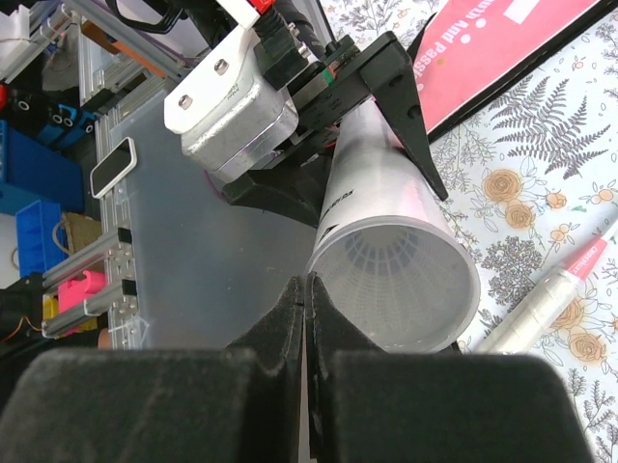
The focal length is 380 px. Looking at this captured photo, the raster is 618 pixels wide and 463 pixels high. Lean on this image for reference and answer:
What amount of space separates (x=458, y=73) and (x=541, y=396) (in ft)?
1.723

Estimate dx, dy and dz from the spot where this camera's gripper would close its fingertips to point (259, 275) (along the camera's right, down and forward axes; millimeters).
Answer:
(-74, 41, 426)

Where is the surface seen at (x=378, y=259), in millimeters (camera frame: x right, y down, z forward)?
(36, 13, 198)

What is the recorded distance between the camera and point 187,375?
33mm

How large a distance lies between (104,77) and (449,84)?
785 millimetres

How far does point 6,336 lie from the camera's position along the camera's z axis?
0.743 m

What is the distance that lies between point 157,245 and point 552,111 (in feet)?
2.105

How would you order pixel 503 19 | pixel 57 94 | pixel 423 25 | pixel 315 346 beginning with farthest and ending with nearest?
1. pixel 57 94
2. pixel 423 25
3. pixel 503 19
4. pixel 315 346

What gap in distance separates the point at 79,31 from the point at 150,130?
47.4 cm

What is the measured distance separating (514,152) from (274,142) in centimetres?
39.1

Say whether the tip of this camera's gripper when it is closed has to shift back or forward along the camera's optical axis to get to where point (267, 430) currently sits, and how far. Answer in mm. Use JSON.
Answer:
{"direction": "back", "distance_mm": 95}

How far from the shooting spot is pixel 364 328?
18.3 cm

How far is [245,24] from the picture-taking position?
0.124 meters

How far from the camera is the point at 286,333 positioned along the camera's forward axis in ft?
0.291

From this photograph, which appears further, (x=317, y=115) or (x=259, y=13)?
(x=317, y=115)

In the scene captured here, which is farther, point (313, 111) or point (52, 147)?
point (52, 147)

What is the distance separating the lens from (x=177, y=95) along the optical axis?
0.498 feet

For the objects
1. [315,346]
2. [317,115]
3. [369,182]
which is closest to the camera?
[315,346]

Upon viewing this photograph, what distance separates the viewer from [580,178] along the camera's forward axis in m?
0.401

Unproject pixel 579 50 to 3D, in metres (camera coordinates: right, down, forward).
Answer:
(0.309, -0.211, 0.428)

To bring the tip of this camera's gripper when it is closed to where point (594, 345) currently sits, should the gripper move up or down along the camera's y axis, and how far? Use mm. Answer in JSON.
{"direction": "down", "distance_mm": 89}

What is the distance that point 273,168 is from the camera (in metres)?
0.239

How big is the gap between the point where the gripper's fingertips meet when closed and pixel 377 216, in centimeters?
3.8

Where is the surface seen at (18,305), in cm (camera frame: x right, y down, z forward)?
(-59.8, 14.3, 77.2)

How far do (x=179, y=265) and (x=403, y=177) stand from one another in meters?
0.557

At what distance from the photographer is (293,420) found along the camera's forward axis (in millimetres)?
63

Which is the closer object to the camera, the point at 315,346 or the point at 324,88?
the point at 315,346
